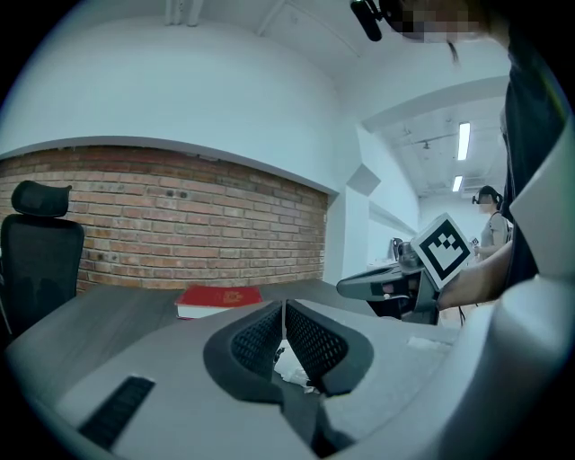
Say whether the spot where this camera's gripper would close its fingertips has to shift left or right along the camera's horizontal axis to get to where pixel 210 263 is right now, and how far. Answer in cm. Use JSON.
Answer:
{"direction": "left", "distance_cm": 43.2}

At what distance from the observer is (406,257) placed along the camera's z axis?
158 millimetres

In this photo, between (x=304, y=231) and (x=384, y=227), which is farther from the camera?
(x=384, y=227)

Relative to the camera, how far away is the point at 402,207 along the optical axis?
2.073 metres

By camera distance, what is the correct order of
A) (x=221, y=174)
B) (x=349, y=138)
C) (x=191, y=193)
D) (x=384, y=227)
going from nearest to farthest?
(x=191, y=193), (x=221, y=174), (x=349, y=138), (x=384, y=227)

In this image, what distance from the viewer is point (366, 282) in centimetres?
16.5

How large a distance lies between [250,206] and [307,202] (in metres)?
0.480

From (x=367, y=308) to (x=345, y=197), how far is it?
0.848m

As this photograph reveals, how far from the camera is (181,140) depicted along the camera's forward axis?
0.487 meters

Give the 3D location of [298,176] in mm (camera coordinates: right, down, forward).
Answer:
(85, -365, 872)

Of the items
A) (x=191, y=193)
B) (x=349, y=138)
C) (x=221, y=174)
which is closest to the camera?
(x=191, y=193)

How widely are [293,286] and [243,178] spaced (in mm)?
721

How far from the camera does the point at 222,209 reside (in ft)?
2.425

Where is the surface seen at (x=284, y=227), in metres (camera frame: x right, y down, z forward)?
(-0.012, -0.023, 0.963)

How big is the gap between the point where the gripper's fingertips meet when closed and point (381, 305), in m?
0.160

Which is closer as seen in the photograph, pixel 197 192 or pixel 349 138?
pixel 197 192

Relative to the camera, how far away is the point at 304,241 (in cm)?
106.0

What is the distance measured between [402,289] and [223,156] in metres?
0.864

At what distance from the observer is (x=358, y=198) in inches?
45.28

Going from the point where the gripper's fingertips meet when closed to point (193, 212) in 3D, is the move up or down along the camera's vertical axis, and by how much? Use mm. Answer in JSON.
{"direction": "up", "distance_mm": 154}

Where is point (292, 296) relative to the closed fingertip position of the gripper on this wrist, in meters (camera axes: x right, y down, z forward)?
(0.023, 0.258, 0.502)

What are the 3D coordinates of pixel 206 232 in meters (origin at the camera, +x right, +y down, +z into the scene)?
(-0.441, 0.007, 0.690)

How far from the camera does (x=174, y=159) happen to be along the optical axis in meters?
0.582

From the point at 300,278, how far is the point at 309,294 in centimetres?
39.6

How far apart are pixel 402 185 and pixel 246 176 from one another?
3.086 meters

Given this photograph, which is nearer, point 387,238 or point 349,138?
point 349,138

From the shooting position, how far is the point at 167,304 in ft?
1.218
